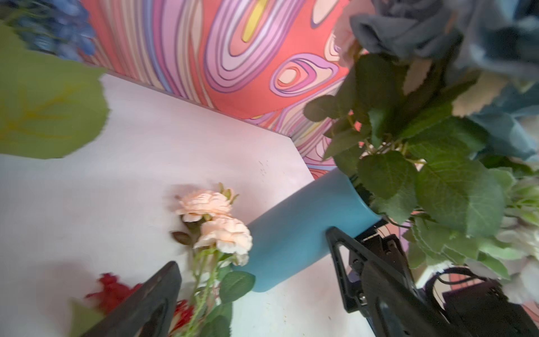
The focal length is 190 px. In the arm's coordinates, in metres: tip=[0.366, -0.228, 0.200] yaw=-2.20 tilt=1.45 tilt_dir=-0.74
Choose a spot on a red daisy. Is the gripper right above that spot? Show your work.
Red daisy: at (112, 291)
Going straight down, the gripper lands: below the image
Offset right in the image ≈ -0.046 m
Offset up in the image ≈ 0.022 m
Image right, in the arm's axes = (cos(yaw), sin(yaw)) = (cos(-2.20), sin(-2.20)) = (-0.589, -0.808)
Image up, in the arm's axes = (-sin(yaw), cos(yaw)) = (0.808, -0.589)
Move = offset right × image right + offset up × image up = -0.046 × (-0.589, -0.808) + 0.022 × (0.808, -0.589) = (0.045, 0.024) m
New position = tip + move = (0.366, -0.228) + (0.045, 0.024) = (0.411, -0.204) m
Distance to move = √(0.045² + 0.024²) = 0.051 m
Lined up (within 0.02 m)? 0.051 ≥ 0.02, so no
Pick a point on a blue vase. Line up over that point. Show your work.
Blue vase: at (294, 233)
Going straight down, the gripper lands: below the image
Offset right in the image ≈ 0.098 m
Offset up in the image ≈ 0.100 m
Image right, in the arm's axes = (cos(yaw), sin(yaw)) = (cos(-2.20), sin(-2.20)) = (-0.589, -0.808)
Image up, in the arm's axes = (-sin(yaw), cos(yaw)) = (0.808, -0.589)
Move = offset right × image right + offset up × image up = 0.098 × (-0.589, -0.808) + 0.100 × (0.808, -0.589) = (0.023, -0.138) m
New position = tip + move = (0.366, -0.228) + (0.023, -0.138) = (0.389, -0.366) m
Distance to move = √(0.023² + (-0.138)²) = 0.140 m
Already lined up (within 0.02 m)? 0.140 ≥ 0.02, so no
